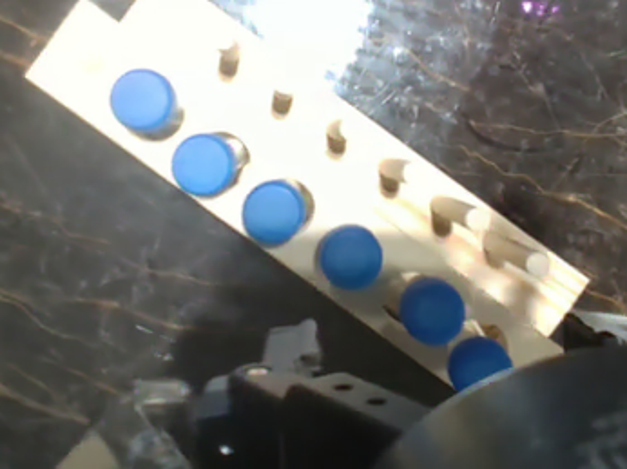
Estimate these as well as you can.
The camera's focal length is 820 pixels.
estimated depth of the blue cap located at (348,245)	27 centimetres
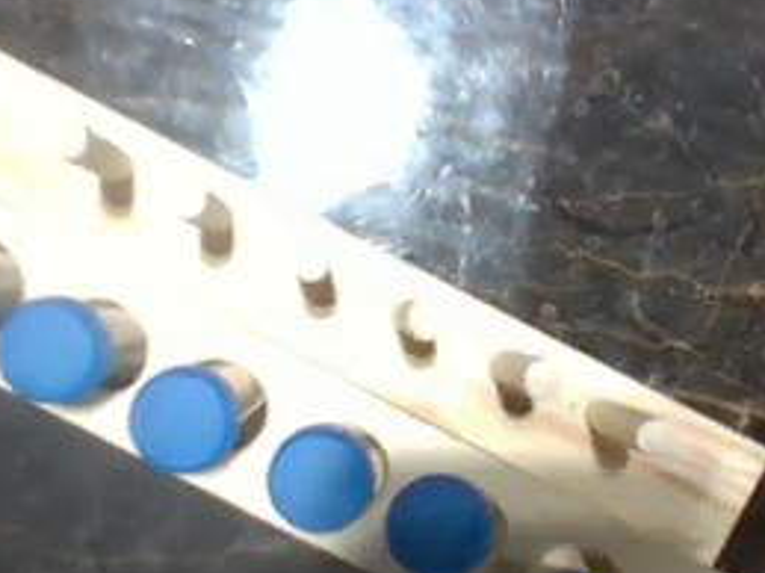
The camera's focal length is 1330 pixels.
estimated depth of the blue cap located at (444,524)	26 centimetres
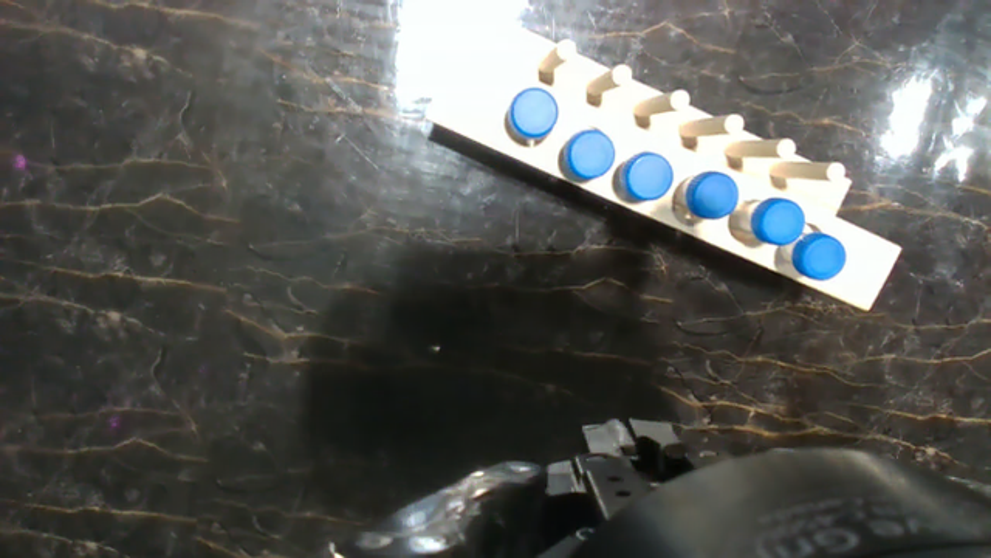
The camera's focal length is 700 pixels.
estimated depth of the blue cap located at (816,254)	31 centimetres
